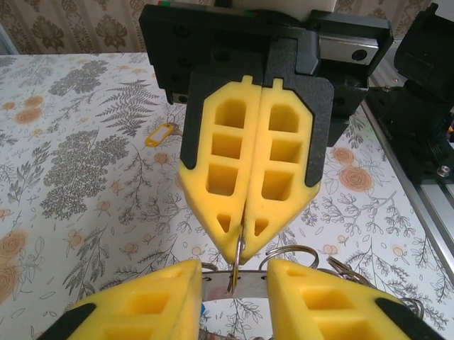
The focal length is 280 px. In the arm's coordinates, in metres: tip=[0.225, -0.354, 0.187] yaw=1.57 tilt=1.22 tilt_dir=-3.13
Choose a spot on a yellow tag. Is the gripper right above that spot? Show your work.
Yellow tag: at (162, 134)
Spot straight below the gripper: (234, 271)
Offset right in the image ≈ -0.107 m
Offset up in the image ≈ 0.274 m
Image right, in the arm's axes = (cos(yaw), sin(yaw)) = (cos(1.57), sin(1.57)) = (0.001, 1.000)
Image up, in the arm's axes = (-sin(yaw), cos(yaw)) = (-1.000, 0.001)
Move = offset right * image right + offset up * image up = -0.107 * (0.001, 1.000) + 0.274 * (-1.000, 0.001) = (-0.274, -0.107) m
Target = tip + move = (0.225, -0.354) + (-0.274, -0.107) = (-0.049, -0.461) m
Distance to move = sqrt((-0.274)^2 + (-0.107)^2) = 0.294 m
Lined up (within 0.02 m)? 0.294 >= 0.02, so no
